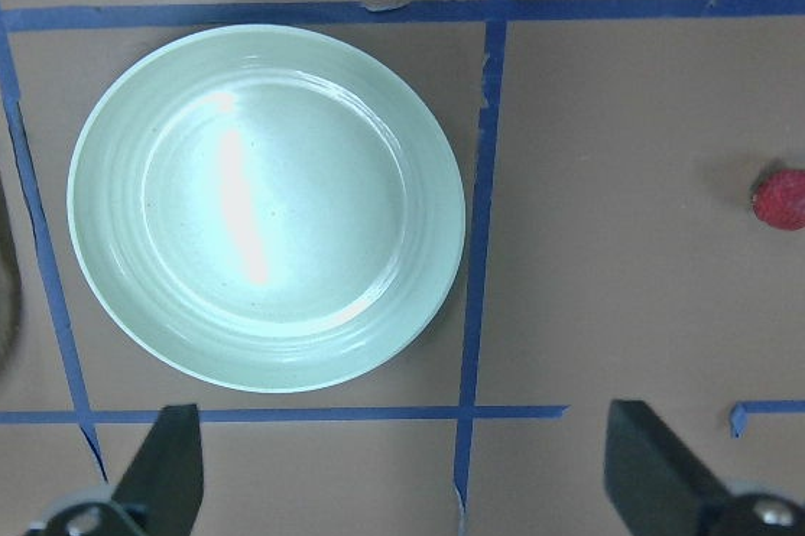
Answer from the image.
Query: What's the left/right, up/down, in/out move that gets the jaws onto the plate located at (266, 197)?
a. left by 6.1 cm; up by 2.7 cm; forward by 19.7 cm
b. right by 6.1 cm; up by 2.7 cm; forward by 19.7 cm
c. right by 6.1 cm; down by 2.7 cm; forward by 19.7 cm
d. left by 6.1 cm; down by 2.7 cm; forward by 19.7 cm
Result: a
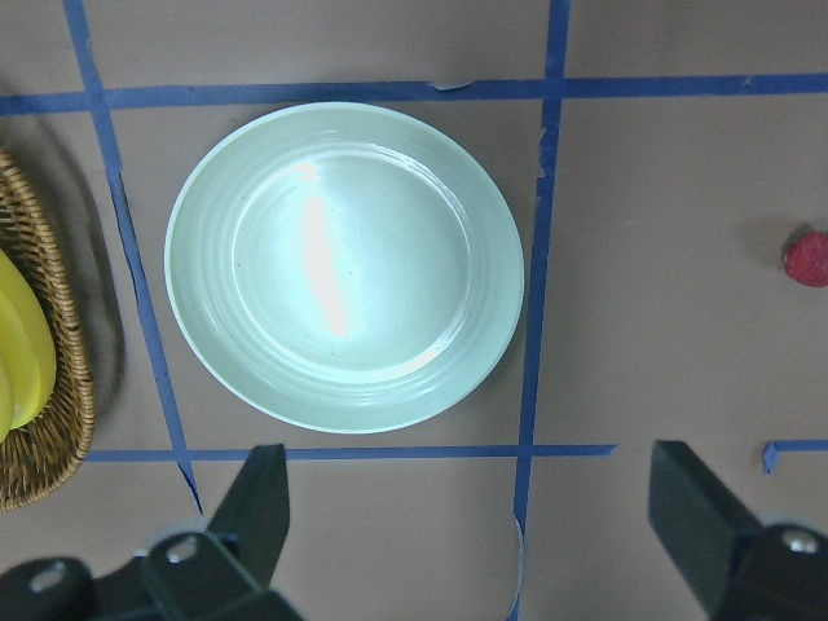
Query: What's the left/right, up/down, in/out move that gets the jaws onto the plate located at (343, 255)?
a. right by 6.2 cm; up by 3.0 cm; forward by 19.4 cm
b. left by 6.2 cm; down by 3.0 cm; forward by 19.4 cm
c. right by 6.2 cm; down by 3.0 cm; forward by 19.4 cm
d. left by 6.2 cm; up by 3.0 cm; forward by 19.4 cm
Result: d
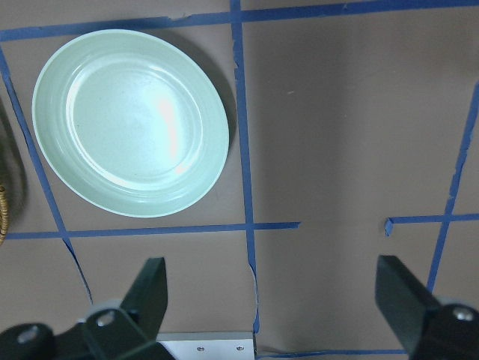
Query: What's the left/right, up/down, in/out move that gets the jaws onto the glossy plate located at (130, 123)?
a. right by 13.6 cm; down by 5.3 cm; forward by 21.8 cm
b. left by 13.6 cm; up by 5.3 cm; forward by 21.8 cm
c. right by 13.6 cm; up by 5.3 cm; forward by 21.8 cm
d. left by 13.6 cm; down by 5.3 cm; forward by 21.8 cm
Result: b
